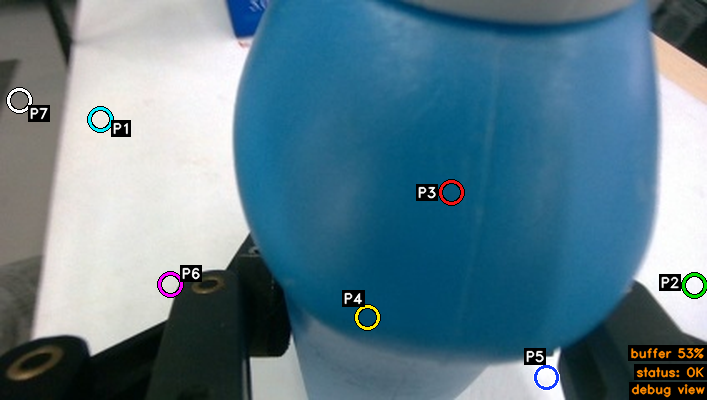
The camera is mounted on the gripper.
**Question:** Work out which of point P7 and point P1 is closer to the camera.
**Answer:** Point P1 is nearer.

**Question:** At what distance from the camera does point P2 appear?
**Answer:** Approximately 208 millimeters.

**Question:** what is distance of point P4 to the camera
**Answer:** Looks like 56 millimeters.

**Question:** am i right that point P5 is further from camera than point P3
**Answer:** Yes.

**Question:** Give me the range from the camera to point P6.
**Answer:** The camera is 197 millimeters from point P6.

